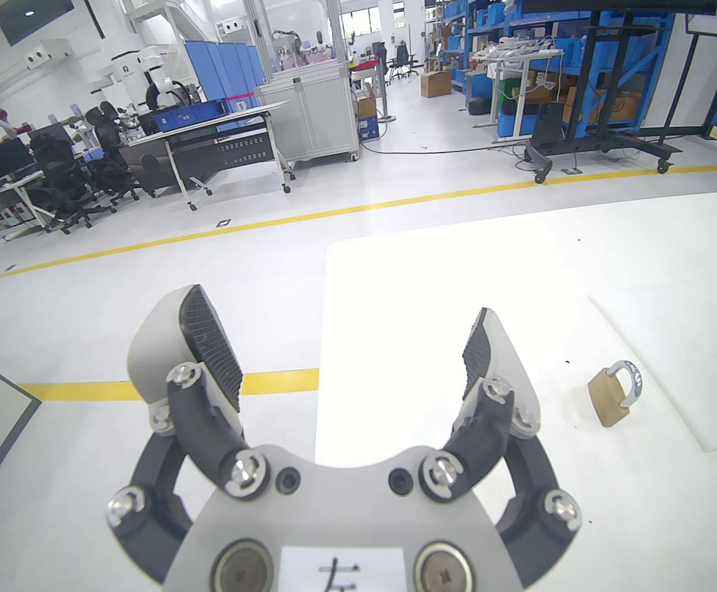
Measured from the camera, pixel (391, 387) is 0.30 m away.
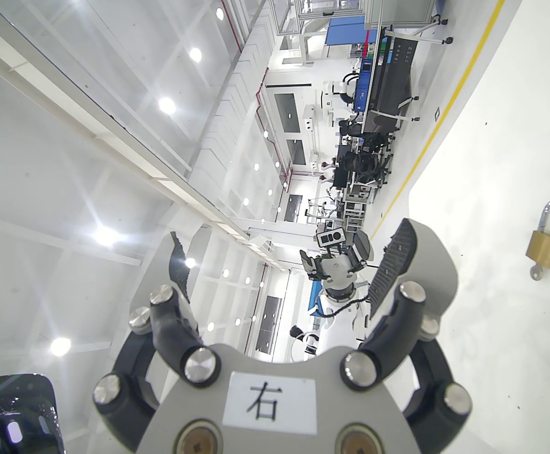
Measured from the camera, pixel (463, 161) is 0.43 m away.
